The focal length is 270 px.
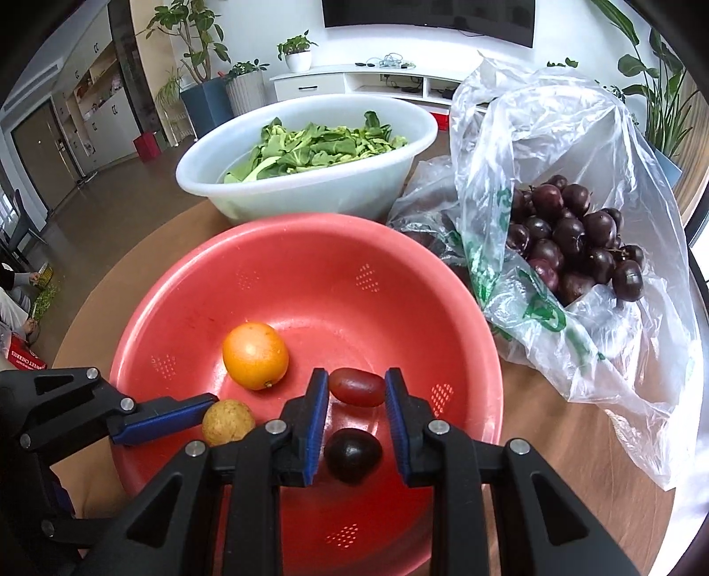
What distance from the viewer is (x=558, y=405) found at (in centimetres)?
13.5

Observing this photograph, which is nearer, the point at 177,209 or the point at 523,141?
the point at 523,141

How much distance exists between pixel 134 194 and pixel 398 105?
7.365ft

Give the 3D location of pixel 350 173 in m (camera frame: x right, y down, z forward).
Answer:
(-0.003, -0.076, 0.140)

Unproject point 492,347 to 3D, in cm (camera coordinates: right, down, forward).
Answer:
(5.8, 1.7, 10.3)

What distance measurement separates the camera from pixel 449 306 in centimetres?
11.8

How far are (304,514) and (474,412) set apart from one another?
0.321 ft

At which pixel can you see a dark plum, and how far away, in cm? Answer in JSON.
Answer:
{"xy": [353, 454], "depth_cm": 11.4}

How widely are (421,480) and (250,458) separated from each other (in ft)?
0.16

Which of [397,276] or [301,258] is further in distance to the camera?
[301,258]

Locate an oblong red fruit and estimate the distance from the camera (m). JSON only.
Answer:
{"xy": [357, 388], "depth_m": 0.123}

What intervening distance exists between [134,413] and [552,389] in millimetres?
238

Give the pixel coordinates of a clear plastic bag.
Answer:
[554, 133]

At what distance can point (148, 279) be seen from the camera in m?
0.22

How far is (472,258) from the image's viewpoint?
133 mm

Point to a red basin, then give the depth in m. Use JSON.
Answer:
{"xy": [177, 310], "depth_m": 0.141}

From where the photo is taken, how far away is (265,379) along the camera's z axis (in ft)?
0.45

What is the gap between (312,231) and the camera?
0.505ft

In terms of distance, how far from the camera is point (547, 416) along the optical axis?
0.13 metres

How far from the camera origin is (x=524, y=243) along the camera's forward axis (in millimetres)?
159

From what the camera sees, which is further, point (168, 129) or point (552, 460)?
point (168, 129)
